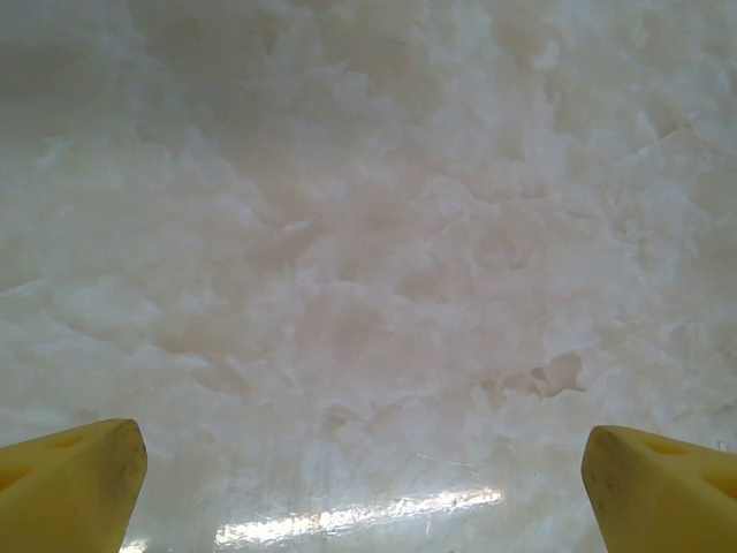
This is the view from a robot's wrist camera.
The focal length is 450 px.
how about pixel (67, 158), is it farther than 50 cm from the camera no
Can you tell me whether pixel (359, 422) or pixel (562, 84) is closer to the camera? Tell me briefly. Depth-wise, of pixel (359, 422) and pixel (562, 84), the nearer is pixel (359, 422).
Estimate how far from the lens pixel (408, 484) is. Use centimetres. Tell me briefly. The range from the camera to pixel (408, 484) is 25.9 cm.
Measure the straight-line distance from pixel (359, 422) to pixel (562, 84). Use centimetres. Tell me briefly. A string stretched from pixel (359, 422) to pixel (562, 84) would measure 24.7 cm.
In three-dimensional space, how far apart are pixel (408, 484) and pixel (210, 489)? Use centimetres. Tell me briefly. Taking depth into account, pixel (408, 484) and pixel (210, 489) are 10.9 cm apart.
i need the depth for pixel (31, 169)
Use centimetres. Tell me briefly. In camera coordinates, pixel (31, 169) has a depth of 20.7 cm.
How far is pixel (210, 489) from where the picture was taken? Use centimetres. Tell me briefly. Pixel (210, 489) has a depth from the camera of 22.8 cm.
